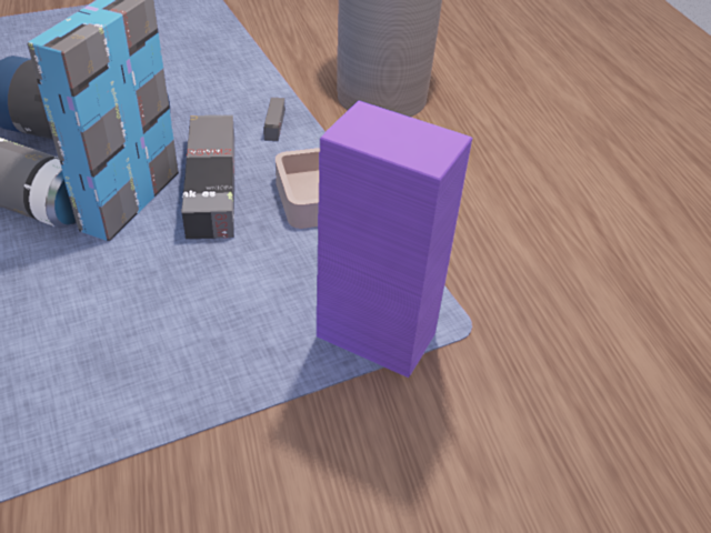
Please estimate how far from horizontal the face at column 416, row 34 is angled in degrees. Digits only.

89

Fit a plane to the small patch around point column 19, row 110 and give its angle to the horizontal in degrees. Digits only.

77

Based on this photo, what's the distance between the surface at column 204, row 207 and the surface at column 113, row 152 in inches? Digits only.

3.1

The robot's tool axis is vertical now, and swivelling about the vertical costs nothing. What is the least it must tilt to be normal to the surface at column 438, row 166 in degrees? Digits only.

0

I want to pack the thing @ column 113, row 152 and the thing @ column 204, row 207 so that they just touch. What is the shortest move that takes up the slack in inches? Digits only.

0.4

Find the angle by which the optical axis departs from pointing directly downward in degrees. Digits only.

46

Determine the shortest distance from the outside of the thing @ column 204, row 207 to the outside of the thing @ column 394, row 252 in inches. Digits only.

4.4

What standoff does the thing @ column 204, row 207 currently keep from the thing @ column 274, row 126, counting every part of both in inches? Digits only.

1.1

